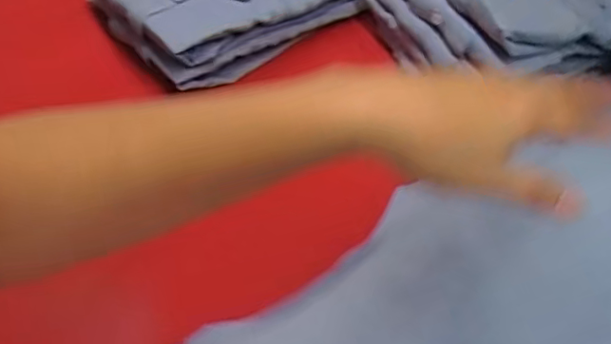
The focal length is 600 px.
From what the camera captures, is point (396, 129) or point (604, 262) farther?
point (604, 262)

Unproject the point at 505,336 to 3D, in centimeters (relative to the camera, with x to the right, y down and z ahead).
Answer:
(14.5, 12.0, 44.8)

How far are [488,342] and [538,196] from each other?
182 mm

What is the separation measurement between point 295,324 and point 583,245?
0.736 ft

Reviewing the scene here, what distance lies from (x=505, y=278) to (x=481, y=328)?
1.59 inches

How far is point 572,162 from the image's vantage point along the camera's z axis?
1.518 feet

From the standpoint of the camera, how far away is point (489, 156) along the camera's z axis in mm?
286

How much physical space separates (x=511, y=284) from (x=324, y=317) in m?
0.144

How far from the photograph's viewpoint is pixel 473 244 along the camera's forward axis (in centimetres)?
45.0

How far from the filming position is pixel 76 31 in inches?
35.83

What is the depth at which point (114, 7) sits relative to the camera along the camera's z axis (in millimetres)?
621

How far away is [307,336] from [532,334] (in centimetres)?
16.8

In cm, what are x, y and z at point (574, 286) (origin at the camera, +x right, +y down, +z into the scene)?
(19.8, 8.4, 45.4)

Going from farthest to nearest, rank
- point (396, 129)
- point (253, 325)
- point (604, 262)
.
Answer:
1. point (604, 262)
2. point (253, 325)
3. point (396, 129)

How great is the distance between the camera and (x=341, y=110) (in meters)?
0.270

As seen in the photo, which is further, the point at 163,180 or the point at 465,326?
the point at 465,326

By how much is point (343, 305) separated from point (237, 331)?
77mm

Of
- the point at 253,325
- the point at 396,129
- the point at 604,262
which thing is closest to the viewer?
the point at 396,129

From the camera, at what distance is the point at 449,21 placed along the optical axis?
0.556 m

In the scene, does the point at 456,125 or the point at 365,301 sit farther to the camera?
the point at 365,301

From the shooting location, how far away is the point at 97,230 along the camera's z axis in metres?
0.295

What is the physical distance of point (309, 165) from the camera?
30.0 centimetres

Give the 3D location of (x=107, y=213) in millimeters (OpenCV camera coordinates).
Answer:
(-97, 20, 291)
